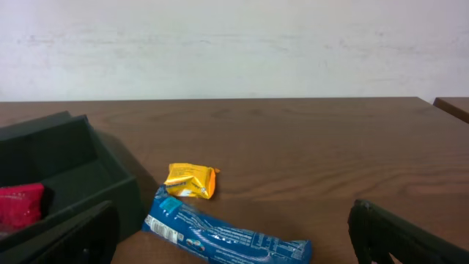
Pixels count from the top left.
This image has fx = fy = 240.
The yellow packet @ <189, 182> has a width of 1.6 in.
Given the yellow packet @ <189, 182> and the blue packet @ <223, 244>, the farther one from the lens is the yellow packet.
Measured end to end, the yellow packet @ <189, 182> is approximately 2.4 in.
